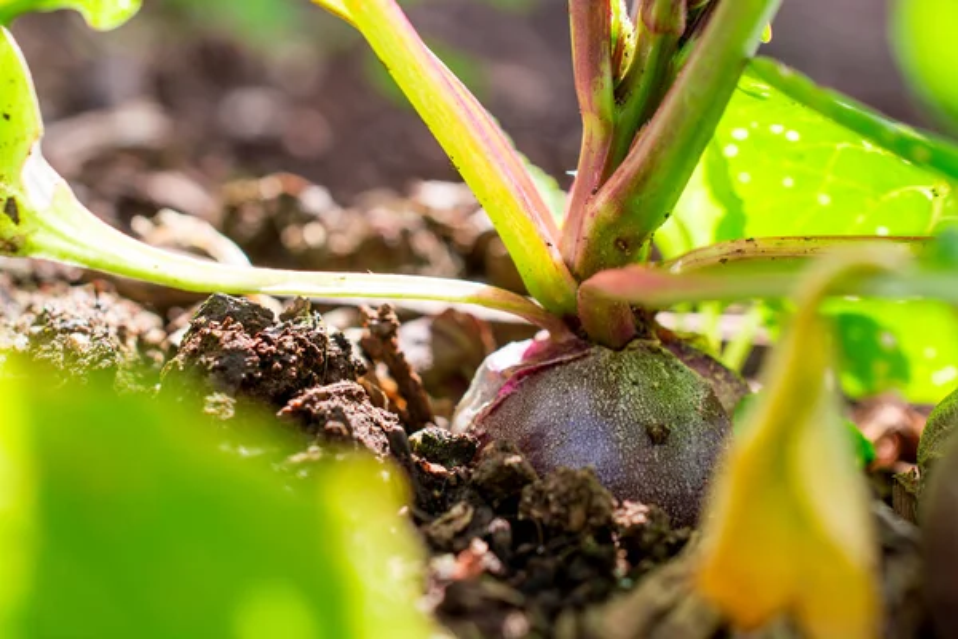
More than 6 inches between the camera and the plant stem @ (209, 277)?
Yes.

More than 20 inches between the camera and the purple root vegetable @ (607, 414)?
No.

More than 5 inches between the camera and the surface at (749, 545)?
Yes.

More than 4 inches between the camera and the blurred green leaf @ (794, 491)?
Yes.

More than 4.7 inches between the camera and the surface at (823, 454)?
Yes.

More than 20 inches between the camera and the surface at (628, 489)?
No.

